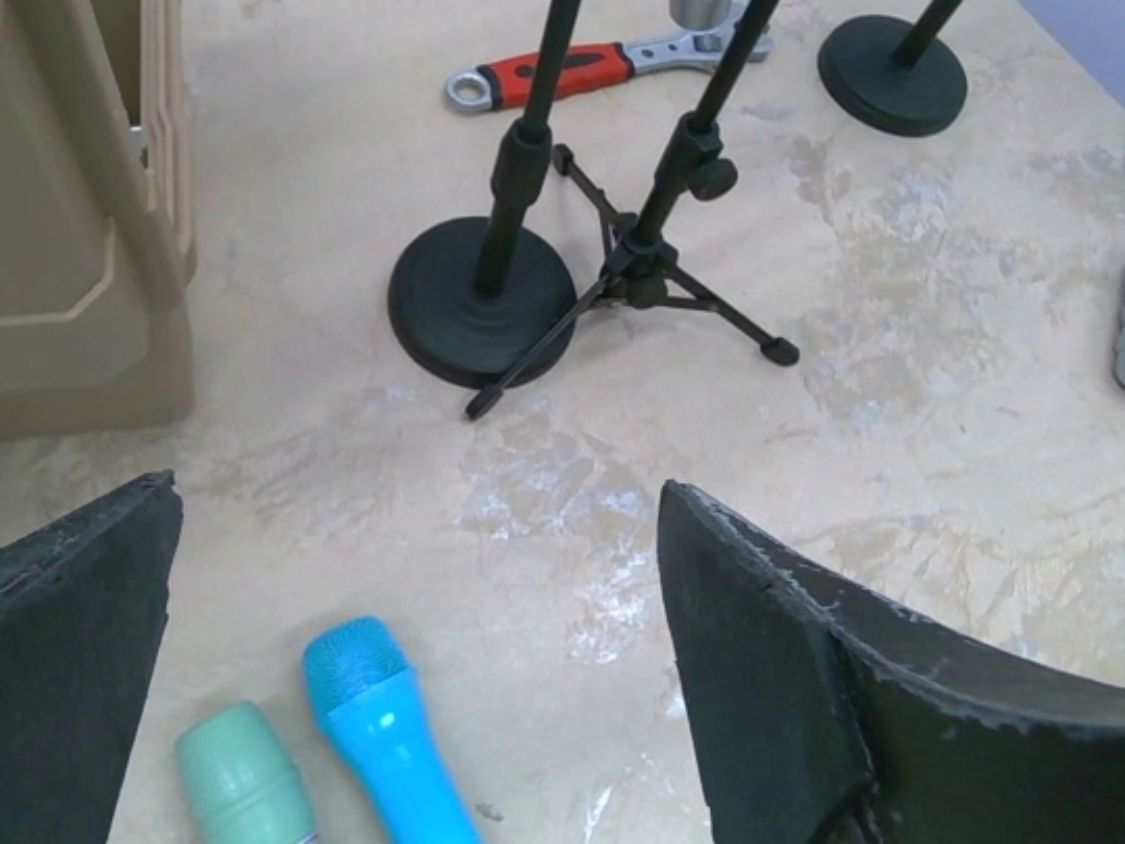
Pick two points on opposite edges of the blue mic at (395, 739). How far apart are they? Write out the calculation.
Actual size ≈ 3.6 cm
Edge pixels: (346, 758), (427, 727)
Size in pixels = √((427 − 346)² + (758 − 727)²) = 87 px
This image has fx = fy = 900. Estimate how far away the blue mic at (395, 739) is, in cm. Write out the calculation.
Depth = focal length × actual size / size in pixels = 900 × 3.6 / 87 = 37.2 cm
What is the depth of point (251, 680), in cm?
41.5
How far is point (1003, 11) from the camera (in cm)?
72.0
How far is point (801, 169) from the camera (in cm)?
60.9
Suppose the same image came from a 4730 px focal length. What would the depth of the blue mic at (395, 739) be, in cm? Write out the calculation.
Depth = focal length × actual size / size in pixels = 4730 × 3.6 / 87 = 195.7 cm
